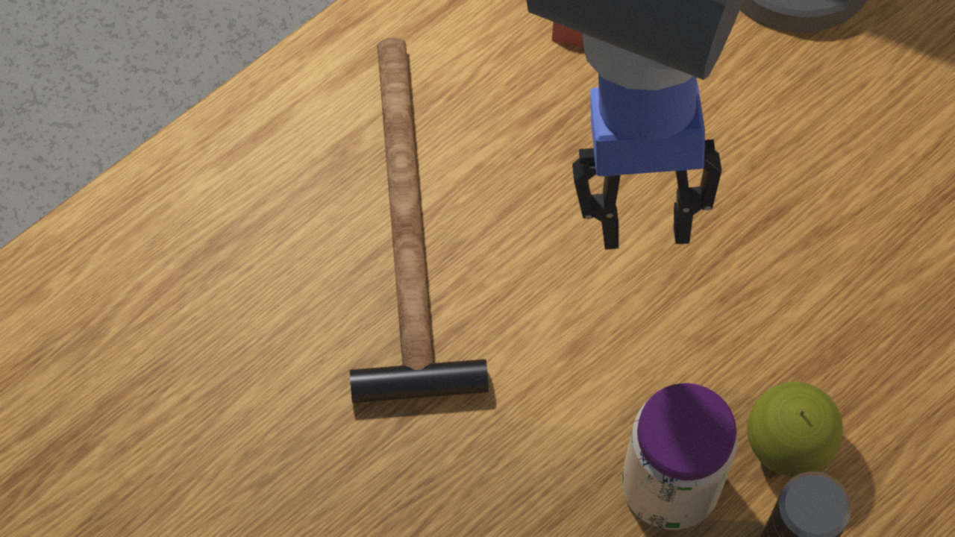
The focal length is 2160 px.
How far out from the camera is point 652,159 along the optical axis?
4.729 feet

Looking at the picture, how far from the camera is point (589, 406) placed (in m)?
1.742

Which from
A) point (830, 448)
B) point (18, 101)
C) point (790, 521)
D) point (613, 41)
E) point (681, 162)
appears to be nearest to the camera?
point (613, 41)

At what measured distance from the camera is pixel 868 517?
5.601ft

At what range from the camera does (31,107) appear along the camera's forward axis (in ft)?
8.451

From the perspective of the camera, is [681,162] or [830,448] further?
[830,448]

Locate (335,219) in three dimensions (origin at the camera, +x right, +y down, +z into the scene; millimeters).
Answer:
(-119, -41, 1805)

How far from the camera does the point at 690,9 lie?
128.2 cm

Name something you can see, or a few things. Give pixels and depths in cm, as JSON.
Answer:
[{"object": "jar", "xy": [679, 456], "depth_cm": 158.3}]

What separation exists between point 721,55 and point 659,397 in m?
0.397

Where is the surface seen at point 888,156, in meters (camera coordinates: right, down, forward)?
(0.350, -0.095, 1.834)

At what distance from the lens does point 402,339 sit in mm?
1742

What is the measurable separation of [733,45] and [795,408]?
36.6cm

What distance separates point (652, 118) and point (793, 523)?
0.348 m

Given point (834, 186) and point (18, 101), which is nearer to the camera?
point (834, 186)

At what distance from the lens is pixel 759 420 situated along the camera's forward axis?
1.679 meters

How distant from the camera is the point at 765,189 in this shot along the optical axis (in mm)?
1820

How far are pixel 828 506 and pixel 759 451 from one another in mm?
124
